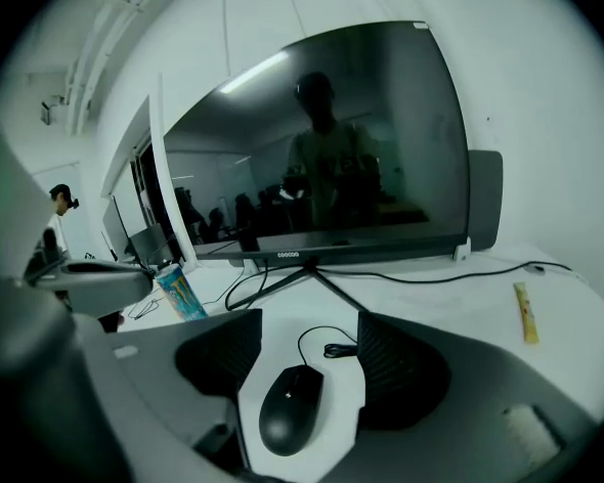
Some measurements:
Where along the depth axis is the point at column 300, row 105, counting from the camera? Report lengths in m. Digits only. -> 0.180
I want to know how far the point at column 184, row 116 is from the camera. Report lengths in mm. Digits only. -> 244
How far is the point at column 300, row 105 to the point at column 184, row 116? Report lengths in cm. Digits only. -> 28.8
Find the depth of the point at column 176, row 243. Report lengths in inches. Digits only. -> 27.2
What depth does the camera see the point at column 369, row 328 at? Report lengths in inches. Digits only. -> 2.9
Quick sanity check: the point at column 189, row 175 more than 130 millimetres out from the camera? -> Yep.
